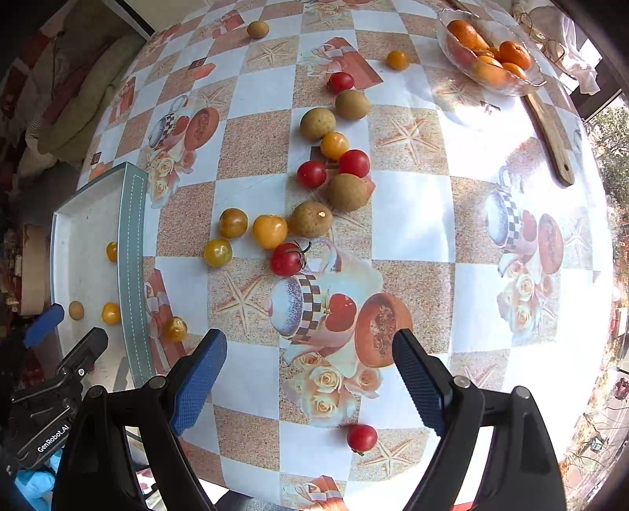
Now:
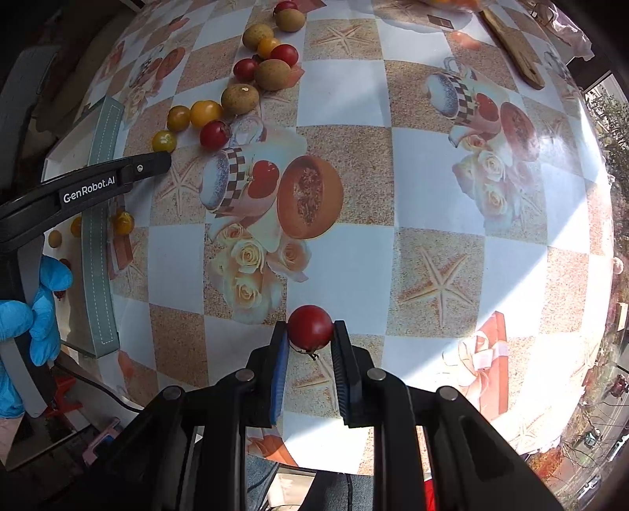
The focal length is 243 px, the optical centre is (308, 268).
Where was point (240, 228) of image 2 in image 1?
[319, 356]
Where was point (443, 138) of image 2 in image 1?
[493, 270]
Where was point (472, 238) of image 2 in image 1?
[502, 351]
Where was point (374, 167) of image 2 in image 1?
[439, 305]
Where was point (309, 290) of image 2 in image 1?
[379, 403]
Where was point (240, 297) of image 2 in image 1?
[318, 409]
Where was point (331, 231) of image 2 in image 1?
hidden
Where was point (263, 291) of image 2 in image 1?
[340, 405]
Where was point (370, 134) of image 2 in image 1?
[438, 271]
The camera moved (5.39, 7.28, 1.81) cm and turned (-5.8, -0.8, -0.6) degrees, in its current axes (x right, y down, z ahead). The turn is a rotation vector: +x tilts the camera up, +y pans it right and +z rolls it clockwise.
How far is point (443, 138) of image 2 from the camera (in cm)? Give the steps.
Same point in image 1: (493, 270)
Lens distortion: too large to triangulate
Depth ≈ 12.3 cm
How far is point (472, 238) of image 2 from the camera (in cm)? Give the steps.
Same point in image 1: (502, 351)
Lens distortion: too large to triangulate
Depth ≈ 12.5 cm
